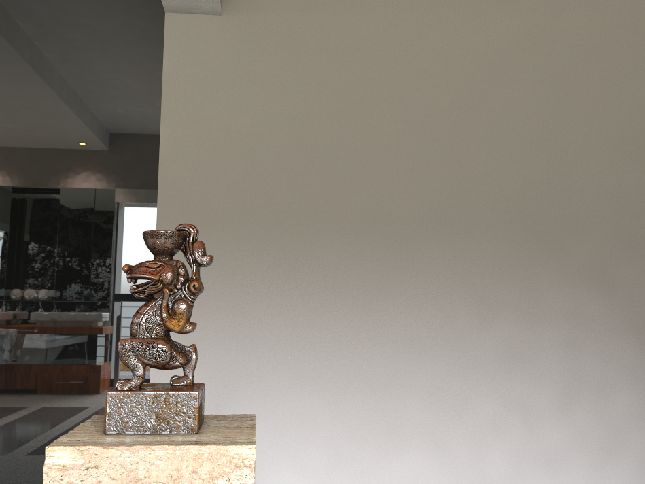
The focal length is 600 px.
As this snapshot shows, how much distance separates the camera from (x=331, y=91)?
290 cm

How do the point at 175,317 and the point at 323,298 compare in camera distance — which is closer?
the point at 175,317

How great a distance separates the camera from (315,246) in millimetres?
2807

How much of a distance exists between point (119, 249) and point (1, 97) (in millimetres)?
887

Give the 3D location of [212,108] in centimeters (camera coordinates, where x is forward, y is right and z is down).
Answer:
(283, -52, -63)

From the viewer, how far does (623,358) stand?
2903 millimetres

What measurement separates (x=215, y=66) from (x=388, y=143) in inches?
35.5

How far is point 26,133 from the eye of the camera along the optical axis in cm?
273

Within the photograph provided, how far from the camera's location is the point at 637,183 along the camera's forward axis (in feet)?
9.88

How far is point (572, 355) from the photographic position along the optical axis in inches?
113

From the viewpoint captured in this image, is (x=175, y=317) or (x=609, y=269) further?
(x=609, y=269)

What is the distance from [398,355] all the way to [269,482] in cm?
81

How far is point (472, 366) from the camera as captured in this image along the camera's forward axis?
2821mm

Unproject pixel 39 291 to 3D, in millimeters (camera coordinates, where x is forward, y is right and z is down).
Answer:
(2654, -1257, 222)

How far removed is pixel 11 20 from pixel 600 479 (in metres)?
3.47

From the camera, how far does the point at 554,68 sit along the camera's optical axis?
3.03 metres

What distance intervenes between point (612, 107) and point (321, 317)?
70.7 inches

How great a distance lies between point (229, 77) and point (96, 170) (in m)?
0.75

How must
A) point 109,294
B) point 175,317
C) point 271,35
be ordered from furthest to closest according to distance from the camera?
point 271,35 → point 109,294 → point 175,317

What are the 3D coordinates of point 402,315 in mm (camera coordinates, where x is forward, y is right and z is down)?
(2812, 370, 343)

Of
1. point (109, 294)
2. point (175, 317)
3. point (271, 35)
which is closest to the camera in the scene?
point (175, 317)

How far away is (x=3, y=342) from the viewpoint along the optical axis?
103 inches
